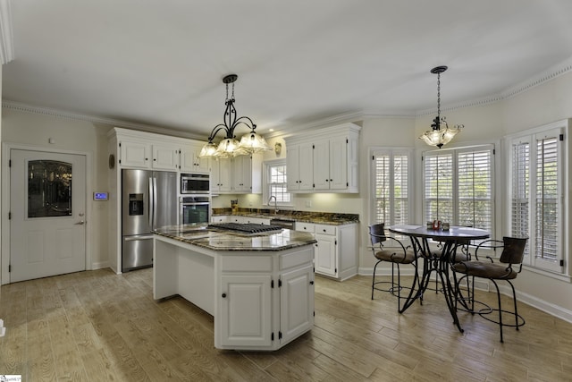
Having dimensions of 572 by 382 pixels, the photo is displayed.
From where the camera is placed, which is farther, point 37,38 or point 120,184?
point 120,184

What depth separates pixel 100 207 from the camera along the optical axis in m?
4.77

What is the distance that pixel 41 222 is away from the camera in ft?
13.9

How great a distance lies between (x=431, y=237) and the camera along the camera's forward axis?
8.91 ft

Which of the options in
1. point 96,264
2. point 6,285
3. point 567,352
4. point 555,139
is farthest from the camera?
point 96,264

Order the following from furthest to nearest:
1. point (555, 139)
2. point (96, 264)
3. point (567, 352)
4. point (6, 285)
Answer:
point (96, 264), point (6, 285), point (555, 139), point (567, 352)

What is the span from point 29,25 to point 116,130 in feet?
7.74

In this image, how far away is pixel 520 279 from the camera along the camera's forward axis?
3428 millimetres

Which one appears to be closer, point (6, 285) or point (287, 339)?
point (287, 339)

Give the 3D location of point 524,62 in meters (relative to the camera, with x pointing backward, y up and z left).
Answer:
(-2.82, 1.31, -2.43)

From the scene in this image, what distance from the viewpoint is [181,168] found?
5.26 m

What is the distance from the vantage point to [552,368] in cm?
210

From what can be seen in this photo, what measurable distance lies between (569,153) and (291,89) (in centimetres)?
309

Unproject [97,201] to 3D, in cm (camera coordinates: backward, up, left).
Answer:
(-474, -18, 322)

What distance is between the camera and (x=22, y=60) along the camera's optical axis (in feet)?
8.96

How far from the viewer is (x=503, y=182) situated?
11.9 ft

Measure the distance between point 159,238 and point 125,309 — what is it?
33.4 inches

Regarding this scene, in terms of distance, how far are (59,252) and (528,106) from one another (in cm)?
688

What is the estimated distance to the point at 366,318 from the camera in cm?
292

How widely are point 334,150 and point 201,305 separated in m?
2.90

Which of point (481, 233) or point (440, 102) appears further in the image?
point (440, 102)

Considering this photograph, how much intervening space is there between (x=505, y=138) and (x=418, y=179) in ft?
3.86

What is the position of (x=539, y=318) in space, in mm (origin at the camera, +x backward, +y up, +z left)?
(-2930, -1344, -2684)
